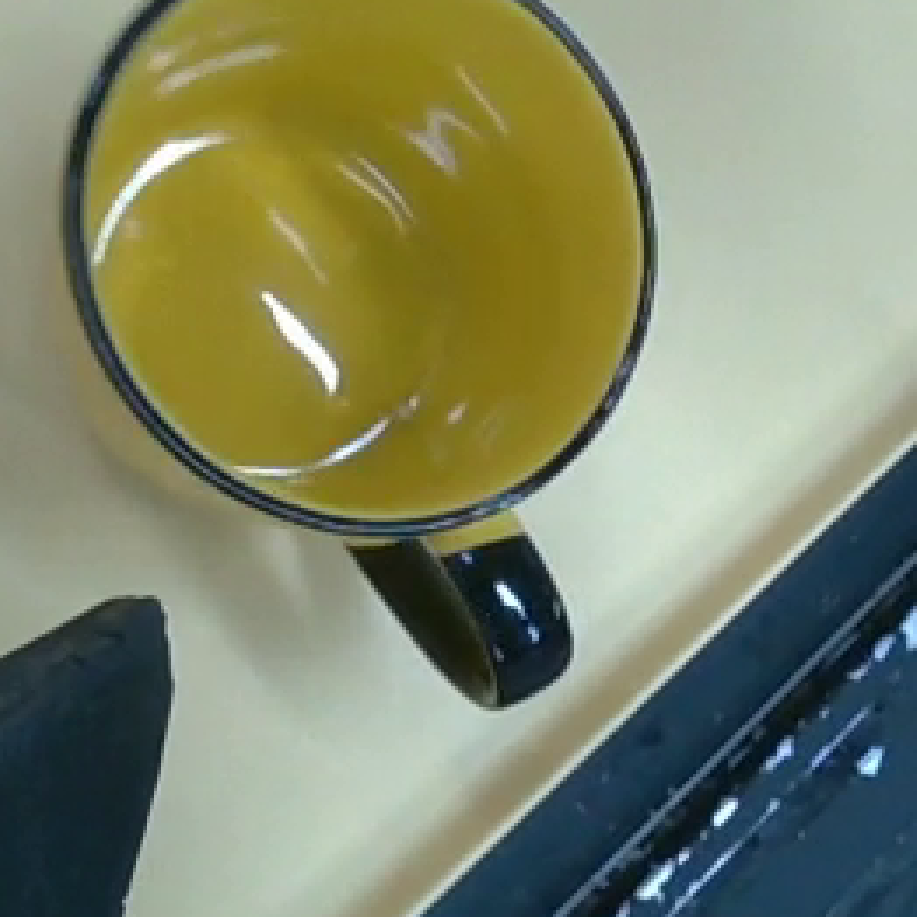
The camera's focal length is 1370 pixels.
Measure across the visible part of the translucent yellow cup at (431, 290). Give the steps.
Real size: about 8.8 cm
Edges: (119, 38), (601, 428)
Size in pixels = sqrt((601 - 119)^2 + (428 - 38)^2) = 620 px
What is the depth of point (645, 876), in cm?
31.2
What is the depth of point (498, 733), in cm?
29.2
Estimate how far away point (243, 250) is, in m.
0.27
